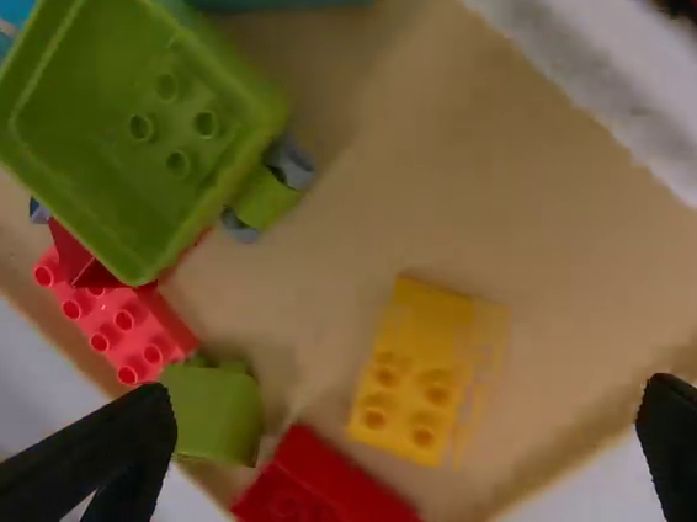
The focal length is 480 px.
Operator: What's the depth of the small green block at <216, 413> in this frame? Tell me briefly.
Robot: The depth is 173 millimeters.
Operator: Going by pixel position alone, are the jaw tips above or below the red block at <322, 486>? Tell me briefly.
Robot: In the camera image, the jaw tips are above the red block at <322, 486>.
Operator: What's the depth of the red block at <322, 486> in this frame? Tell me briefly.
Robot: The depth is 174 millimeters.
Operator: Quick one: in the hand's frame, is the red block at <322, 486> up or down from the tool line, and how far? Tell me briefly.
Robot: 88 millimeters down relative to the gripper axis.
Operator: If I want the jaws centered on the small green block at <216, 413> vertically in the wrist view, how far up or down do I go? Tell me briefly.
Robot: The small green block at <216, 413> is 63 millimeters down.
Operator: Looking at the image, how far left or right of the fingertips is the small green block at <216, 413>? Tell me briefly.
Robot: Just about 69 millimeters to the left.
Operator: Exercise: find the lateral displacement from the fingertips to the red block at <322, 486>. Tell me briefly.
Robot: 31 millimeters to the left, more or less.
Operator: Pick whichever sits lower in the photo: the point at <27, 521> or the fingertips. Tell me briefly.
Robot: In the photo, the point at <27, 521> appears lower than the fingertips.
